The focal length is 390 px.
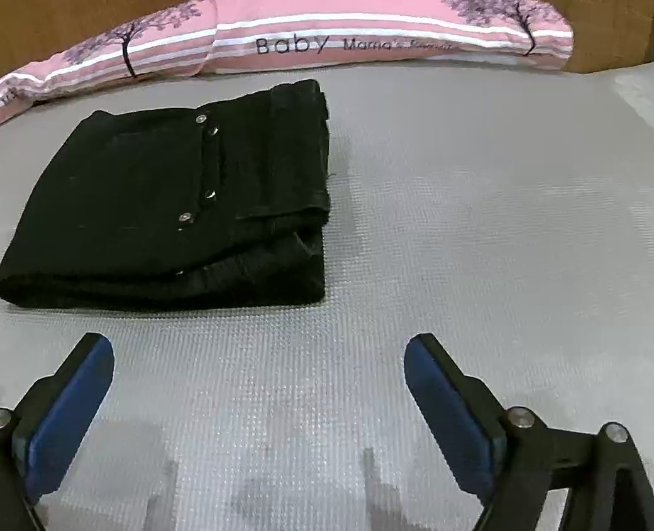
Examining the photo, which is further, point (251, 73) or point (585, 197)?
point (251, 73)

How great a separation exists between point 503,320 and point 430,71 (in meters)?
0.370

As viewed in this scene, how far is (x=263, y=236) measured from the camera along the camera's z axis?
8.83 inches

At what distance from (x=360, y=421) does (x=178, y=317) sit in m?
0.133

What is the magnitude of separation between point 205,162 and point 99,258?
0.112 meters

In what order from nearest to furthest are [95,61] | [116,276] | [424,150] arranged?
[116,276], [424,150], [95,61]

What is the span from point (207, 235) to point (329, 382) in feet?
0.377

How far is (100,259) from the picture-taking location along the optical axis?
227 mm

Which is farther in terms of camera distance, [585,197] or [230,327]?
[585,197]

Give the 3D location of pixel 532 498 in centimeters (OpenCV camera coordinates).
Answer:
(4.1, 4.4, 5.6)

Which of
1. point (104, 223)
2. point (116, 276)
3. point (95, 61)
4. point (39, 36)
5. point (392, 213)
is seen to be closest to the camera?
point (116, 276)

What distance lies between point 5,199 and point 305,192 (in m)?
0.369

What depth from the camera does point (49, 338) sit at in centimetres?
22.6

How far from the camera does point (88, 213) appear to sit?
0.858ft

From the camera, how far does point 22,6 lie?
1.565 ft

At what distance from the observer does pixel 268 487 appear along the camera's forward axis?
176 mm

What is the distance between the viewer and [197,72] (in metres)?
0.473

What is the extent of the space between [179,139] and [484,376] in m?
0.292

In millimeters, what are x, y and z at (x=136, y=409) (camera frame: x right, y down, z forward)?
(-109, 88, 200)

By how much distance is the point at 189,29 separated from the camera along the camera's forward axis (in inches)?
16.85

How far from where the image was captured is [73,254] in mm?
228

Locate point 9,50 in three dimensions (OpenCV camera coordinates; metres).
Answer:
(-0.692, -0.477, 0.549)

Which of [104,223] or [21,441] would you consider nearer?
[21,441]
